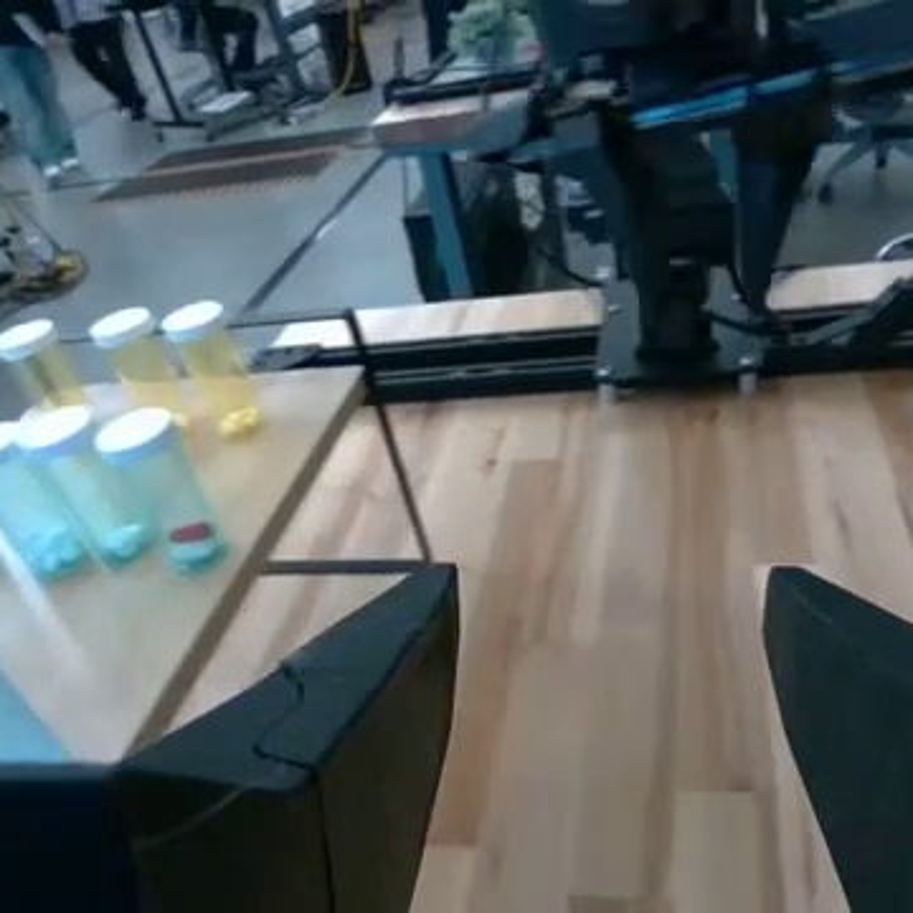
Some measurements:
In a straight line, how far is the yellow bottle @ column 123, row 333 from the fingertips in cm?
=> ~34.1 cm.
